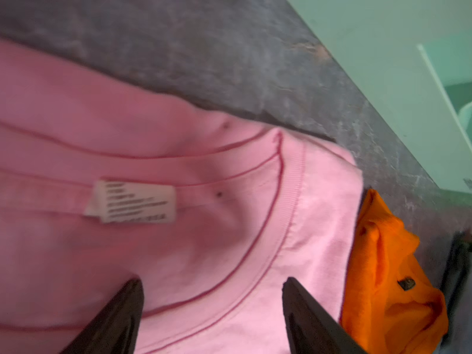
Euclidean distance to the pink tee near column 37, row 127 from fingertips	97 millimetres
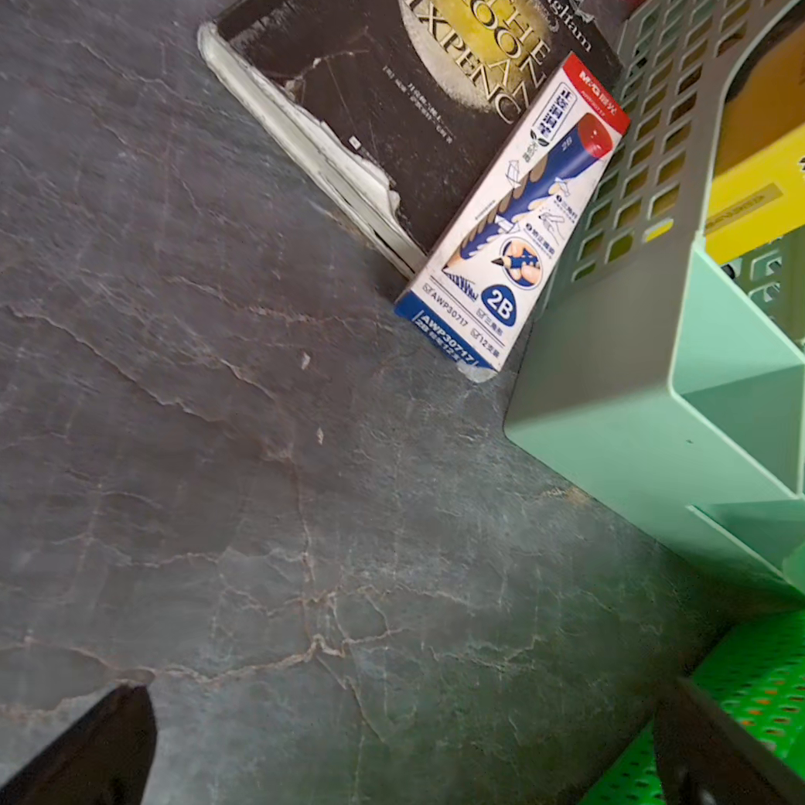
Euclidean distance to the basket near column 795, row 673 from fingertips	230 millimetres
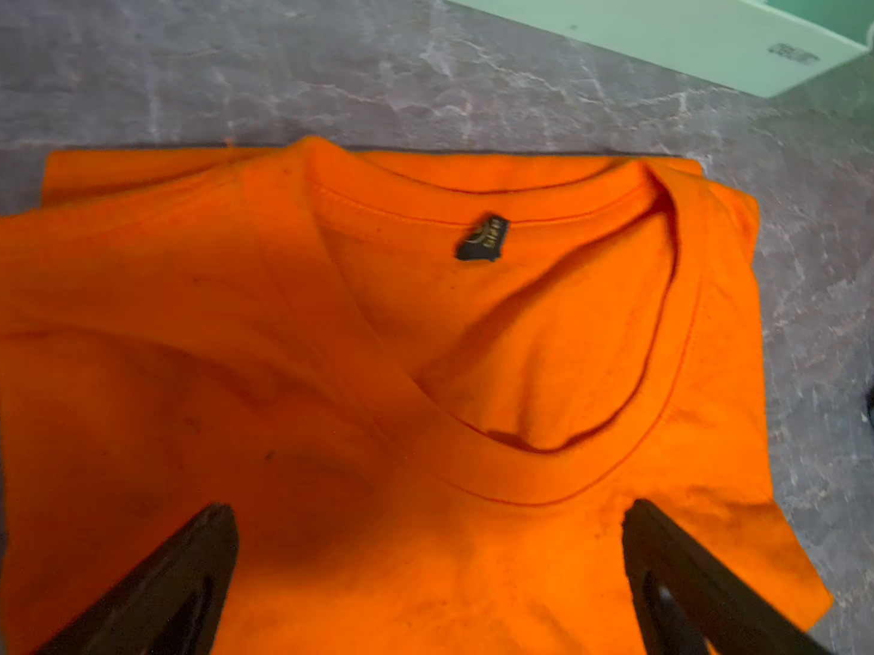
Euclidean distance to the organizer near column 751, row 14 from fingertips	222 millimetres
